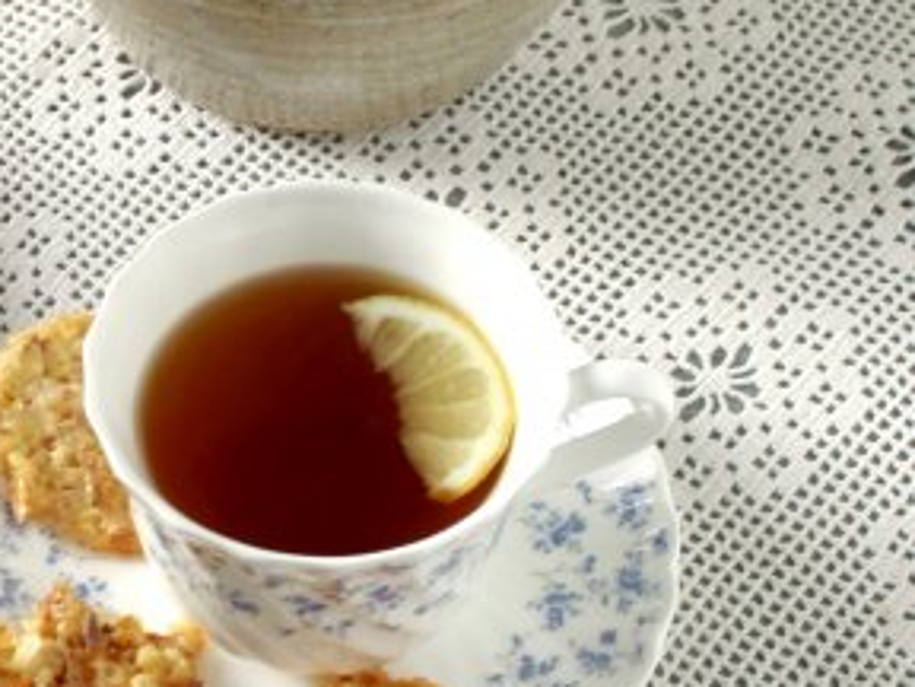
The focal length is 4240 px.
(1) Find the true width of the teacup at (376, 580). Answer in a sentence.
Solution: To grasp the teacup at (376, 580), the gripper must open about 11.5 centimeters.
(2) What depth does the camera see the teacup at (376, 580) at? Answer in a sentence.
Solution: From where the picture was taken, the teacup at (376, 580) is about 82.0 centimeters away.
